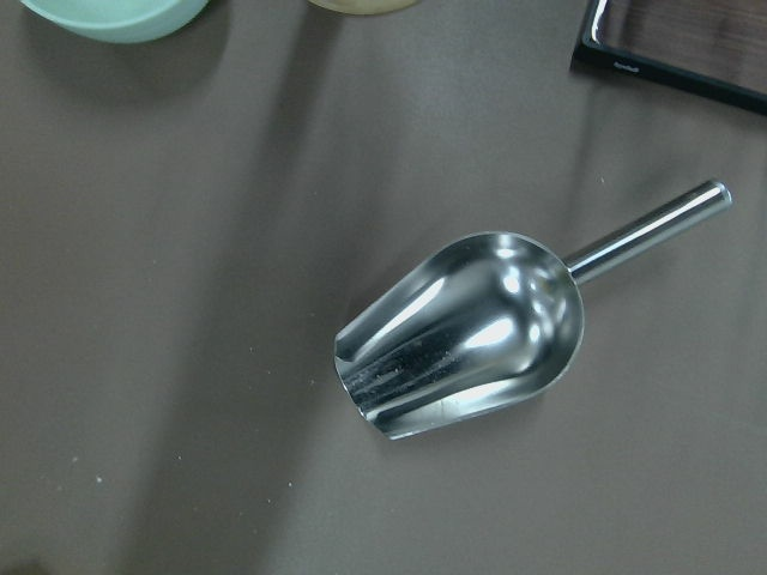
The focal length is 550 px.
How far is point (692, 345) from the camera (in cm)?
34.5
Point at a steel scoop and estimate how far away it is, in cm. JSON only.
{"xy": [477, 330], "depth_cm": 31.9}
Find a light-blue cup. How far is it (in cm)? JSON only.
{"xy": [97, 26], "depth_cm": 30.6}
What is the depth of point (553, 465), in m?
0.340
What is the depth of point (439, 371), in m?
0.324
